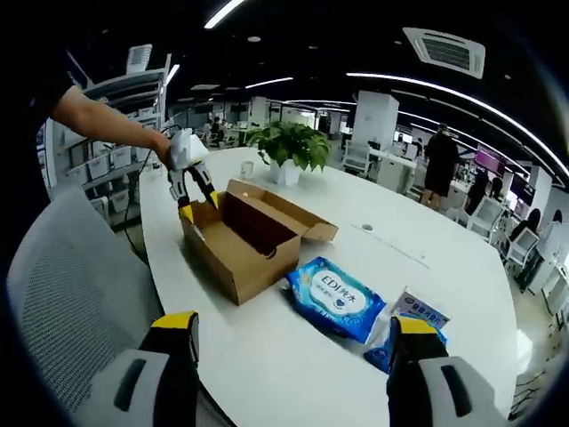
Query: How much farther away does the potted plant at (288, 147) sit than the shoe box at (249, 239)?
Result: 0.250 metres.
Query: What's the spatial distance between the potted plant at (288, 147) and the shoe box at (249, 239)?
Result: 0.454 metres.
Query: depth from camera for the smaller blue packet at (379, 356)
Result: 0.218 metres.
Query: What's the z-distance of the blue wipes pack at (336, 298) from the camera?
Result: 0.307 metres.
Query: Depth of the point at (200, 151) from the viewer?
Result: 0.323 metres.
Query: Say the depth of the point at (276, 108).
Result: 5.337 metres.
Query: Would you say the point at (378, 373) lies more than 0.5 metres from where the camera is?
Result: No.
